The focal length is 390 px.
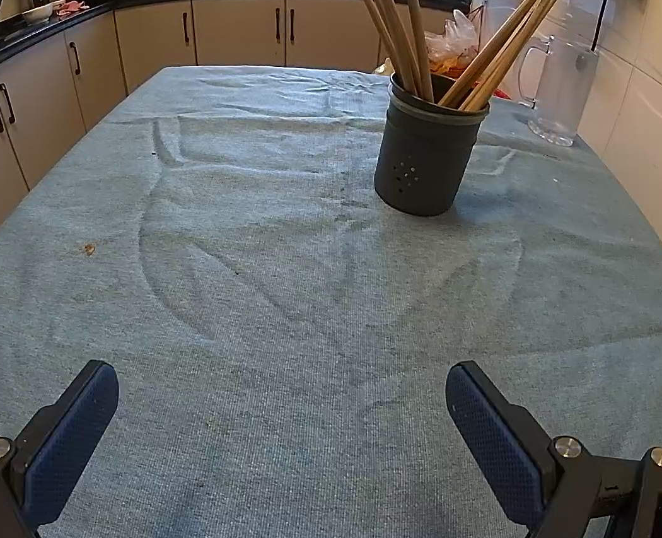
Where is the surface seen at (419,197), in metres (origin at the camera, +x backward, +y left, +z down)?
(-0.309, -0.073, -0.057)

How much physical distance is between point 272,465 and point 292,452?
0.012m

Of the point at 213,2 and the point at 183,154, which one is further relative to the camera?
the point at 213,2

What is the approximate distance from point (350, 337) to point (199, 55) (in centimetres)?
153.4

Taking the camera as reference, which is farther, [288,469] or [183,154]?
[183,154]

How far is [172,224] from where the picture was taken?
0.281 m

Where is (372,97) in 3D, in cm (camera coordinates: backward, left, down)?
(-50.1, -6.3, -23.6)

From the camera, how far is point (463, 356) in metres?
0.227

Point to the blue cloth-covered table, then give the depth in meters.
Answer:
(261, 336), 0.223 meters

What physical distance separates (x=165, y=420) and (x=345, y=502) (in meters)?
0.100

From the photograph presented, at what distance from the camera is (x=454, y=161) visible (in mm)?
285

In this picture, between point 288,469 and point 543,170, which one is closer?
point 288,469

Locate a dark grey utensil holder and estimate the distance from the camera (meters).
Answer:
(426, 153), 0.279 meters

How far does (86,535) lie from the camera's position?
0.404 feet

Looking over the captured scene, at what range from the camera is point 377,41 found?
131.9 cm

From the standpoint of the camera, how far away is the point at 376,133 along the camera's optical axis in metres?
0.418

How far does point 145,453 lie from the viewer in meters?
0.163

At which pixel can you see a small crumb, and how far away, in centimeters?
(89, 249), 25.3 centimeters

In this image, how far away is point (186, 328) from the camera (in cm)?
22.0

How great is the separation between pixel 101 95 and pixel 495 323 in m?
1.594
